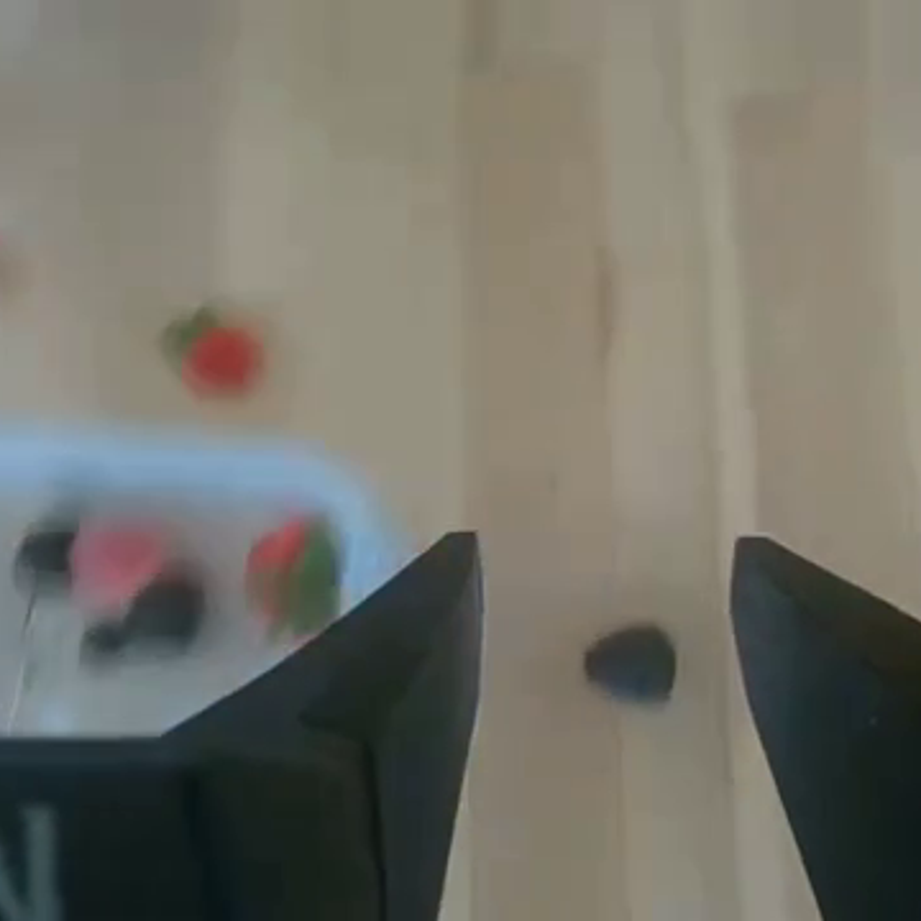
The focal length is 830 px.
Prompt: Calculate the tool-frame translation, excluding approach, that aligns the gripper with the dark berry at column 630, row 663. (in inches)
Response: 0.8 right; 3.5 down

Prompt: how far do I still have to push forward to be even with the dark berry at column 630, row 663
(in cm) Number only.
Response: 11.7

